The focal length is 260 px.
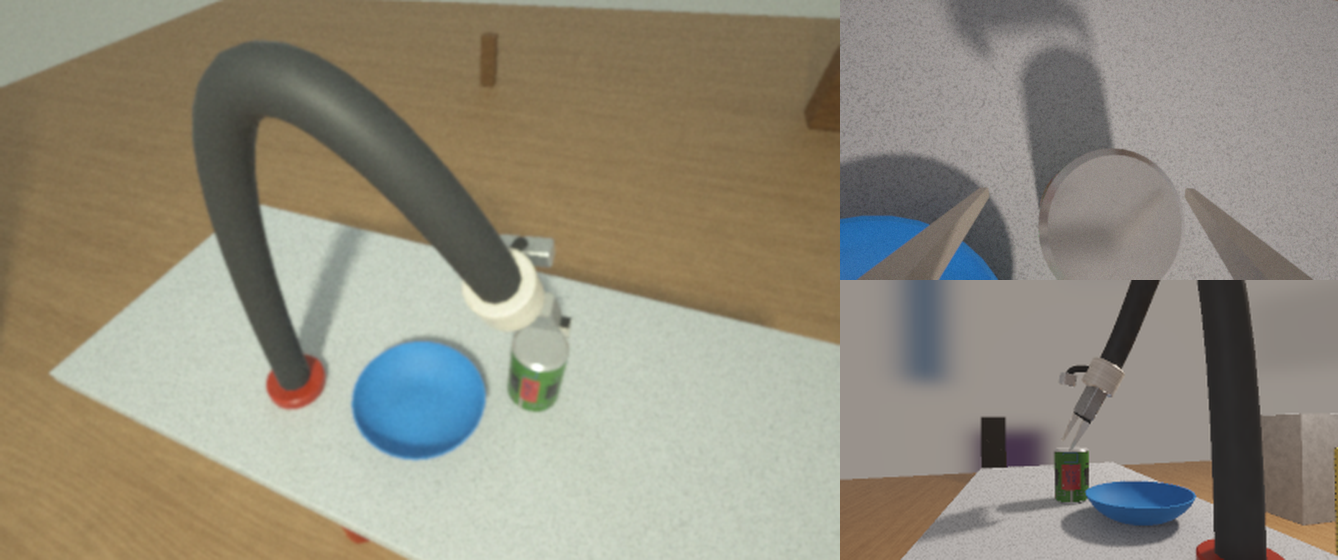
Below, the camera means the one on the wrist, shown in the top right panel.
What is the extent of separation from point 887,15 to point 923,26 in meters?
0.031

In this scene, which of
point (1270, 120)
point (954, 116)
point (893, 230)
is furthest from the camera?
point (1270, 120)

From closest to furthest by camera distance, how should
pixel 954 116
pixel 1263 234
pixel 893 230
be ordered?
pixel 893 230
pixel 954 116
pixel 1263 234

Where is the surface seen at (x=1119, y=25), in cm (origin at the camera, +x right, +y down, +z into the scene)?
(3.1, -11.8, 27.2)

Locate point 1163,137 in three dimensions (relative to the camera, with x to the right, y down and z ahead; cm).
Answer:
(7.3, -0.3, 25.8)

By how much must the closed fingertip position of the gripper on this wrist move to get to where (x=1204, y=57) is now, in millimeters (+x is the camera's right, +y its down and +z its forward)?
(124, -112, 164)

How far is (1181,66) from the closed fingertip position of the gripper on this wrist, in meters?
0.211

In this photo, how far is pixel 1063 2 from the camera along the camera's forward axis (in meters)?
0.266

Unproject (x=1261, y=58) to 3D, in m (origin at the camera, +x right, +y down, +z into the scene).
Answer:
(0.194, -0.092, 0.296)

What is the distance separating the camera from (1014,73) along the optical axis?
9.58 inches

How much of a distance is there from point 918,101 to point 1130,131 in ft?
0.619

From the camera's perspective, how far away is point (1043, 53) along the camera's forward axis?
0.252m

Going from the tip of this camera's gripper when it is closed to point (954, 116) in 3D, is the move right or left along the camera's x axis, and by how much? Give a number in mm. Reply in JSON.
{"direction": "left", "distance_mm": 115}

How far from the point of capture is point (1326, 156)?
0.288m

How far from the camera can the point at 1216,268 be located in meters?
0.243

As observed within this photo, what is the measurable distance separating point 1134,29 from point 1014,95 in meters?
0.141

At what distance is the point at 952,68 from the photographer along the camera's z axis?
23.4 cm

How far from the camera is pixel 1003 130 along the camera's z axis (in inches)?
9.14

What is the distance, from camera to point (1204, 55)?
28.4cm

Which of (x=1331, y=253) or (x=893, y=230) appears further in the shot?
(x=1331, y=253)

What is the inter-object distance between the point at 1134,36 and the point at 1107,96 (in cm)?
7.2

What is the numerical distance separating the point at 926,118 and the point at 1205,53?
0.919 feet

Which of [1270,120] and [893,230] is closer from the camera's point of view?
[893,230]

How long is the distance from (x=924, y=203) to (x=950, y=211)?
14.3 centimetres

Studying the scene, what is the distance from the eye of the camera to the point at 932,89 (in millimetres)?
228

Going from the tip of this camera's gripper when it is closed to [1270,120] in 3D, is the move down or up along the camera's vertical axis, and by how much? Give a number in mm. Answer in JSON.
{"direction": "up", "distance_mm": 45}
